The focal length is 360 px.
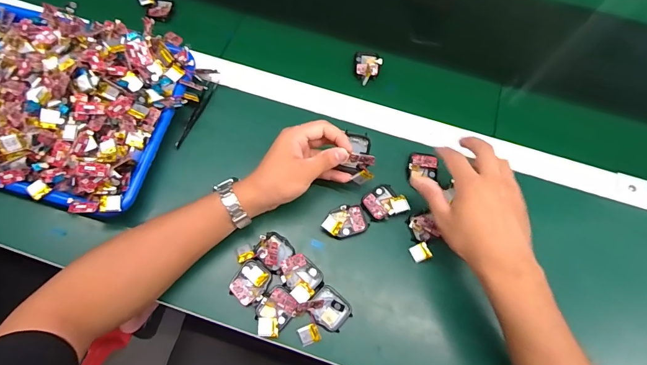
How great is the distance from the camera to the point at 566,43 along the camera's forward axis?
0.806 meters

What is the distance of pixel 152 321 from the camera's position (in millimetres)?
1008

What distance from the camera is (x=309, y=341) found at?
396 millimetres

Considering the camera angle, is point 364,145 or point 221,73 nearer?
point 364,145

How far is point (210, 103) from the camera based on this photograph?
1.635 feet

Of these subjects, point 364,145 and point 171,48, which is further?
point 171,48

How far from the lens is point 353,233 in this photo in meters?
0.444

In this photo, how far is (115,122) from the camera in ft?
1.364

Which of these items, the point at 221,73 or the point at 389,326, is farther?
the point at 221,73

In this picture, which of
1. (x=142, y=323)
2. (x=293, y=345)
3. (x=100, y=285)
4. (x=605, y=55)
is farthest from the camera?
(x=142, y=323)

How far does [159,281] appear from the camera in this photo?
373 millimetres

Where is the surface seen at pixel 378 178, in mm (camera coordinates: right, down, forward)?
(70, -5, 478)

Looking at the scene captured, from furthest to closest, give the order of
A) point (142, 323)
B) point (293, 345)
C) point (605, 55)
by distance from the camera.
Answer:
1. point (142, 323)
2. point (605, 55)
3. point (293, 345)

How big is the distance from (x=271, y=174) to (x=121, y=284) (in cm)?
18.7

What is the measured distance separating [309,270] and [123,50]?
350 mm

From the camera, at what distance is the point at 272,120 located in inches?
20.58

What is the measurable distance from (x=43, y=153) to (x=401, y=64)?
0.473 meters

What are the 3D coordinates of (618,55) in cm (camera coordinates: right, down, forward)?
(58.4, -25.1, 76.2)

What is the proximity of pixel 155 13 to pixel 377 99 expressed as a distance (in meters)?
0.358

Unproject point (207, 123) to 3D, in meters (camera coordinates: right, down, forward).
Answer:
(-0.159, -0.081, 0.493)

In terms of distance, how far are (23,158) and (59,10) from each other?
197mm

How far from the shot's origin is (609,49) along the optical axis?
0.768 meters

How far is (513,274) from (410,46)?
0.928 meters
